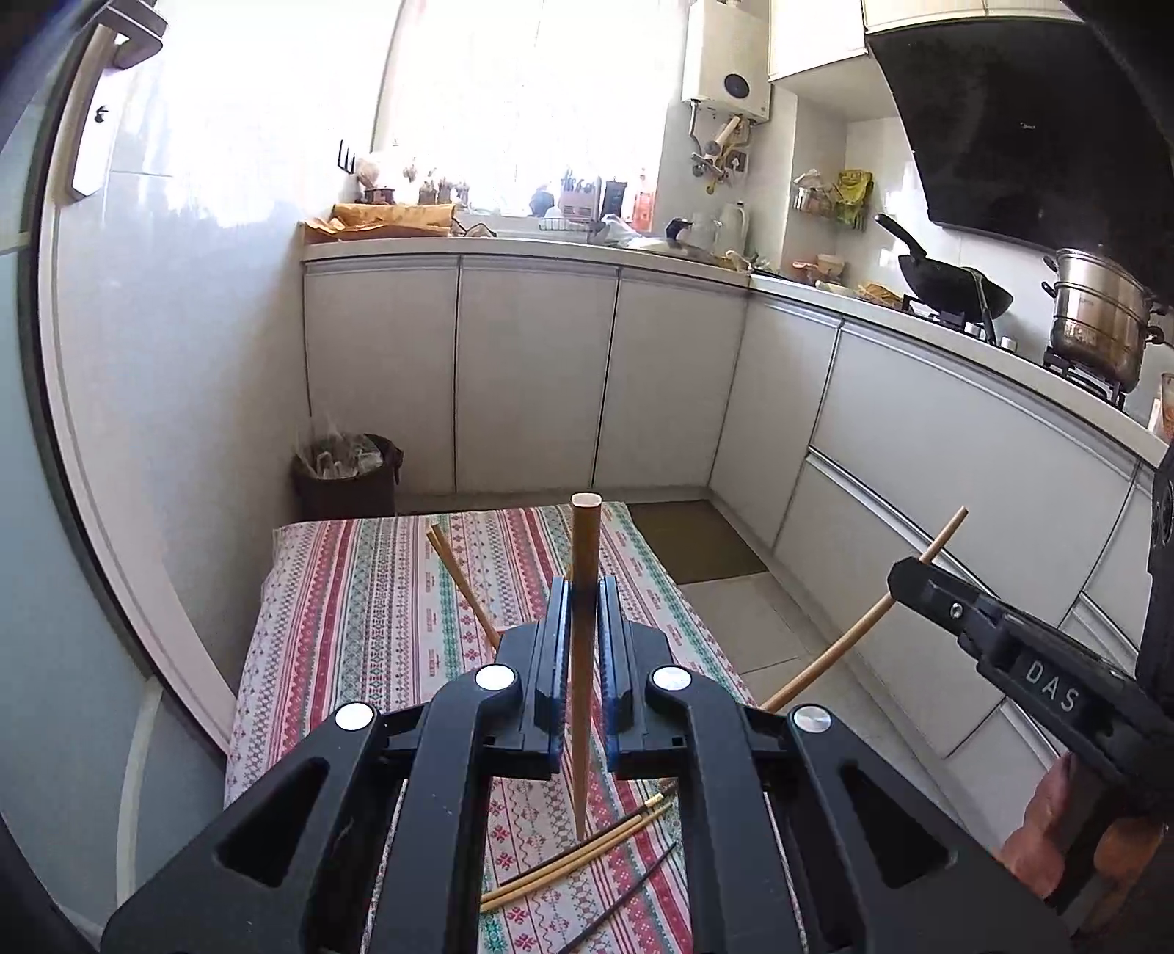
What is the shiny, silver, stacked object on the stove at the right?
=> A steamer pot
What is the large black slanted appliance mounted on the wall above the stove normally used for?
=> Extracting cooking smoke and fumes
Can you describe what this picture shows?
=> A black gripper holds a wooden stick upright over a table with a patterned cloth in a kitchen with pale cabinets, while a second gripper holds another stick at the right.
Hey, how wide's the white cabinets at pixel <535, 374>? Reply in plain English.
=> 396 mm, roughly.
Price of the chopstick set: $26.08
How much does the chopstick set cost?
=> The chopstick set costs $26.08.
